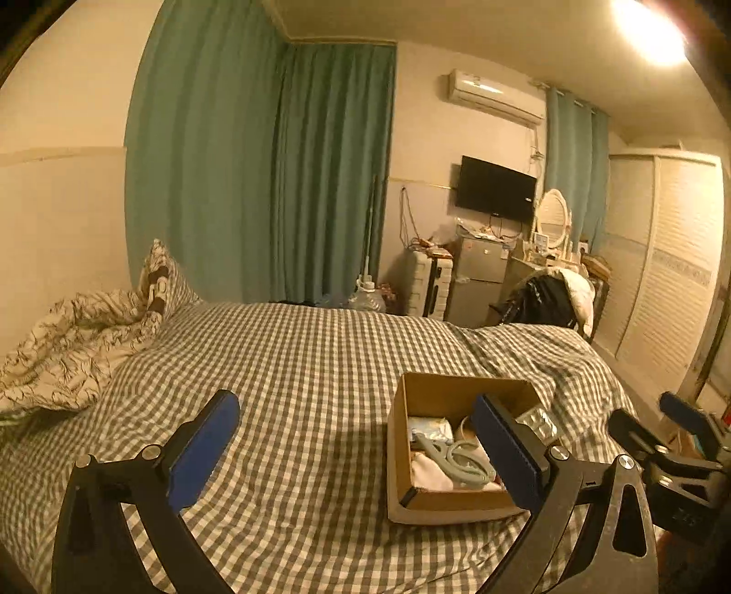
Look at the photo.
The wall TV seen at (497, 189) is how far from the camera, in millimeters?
approx. 1921mm
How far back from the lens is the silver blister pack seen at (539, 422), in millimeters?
approx. 307mm
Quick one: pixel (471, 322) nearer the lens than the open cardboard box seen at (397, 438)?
no
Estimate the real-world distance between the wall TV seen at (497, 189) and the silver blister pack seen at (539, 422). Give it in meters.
approx. 2.182m
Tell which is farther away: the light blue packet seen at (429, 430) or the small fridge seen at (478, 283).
the small fridge
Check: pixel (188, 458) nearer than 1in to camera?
no
